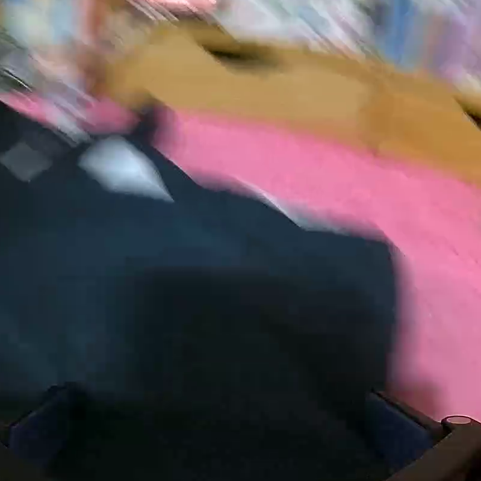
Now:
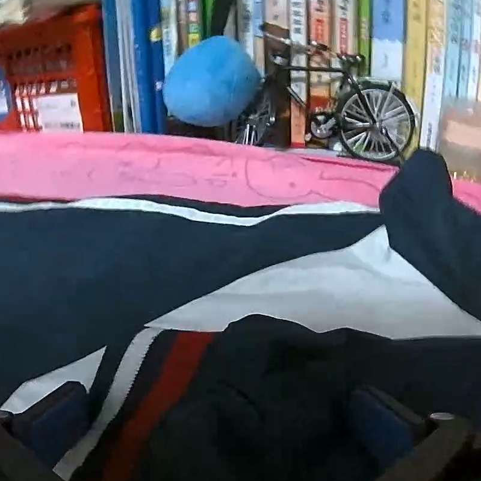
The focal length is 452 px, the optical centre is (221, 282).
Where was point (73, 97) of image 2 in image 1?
out of view
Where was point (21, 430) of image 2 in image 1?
on the gripper
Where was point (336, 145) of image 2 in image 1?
out of view
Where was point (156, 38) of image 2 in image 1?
out of view
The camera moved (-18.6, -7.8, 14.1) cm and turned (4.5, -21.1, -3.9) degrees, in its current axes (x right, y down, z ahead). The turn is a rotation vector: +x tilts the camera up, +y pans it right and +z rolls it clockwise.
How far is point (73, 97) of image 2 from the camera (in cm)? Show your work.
Match in image 1: out of view, so can't triangulate
Depth by eye ~ 38.9 cm
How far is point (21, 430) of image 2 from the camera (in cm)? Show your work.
Match in image 1: it moves with the camera, so can't triangulate
Depth by eye ~ 9.2 cm
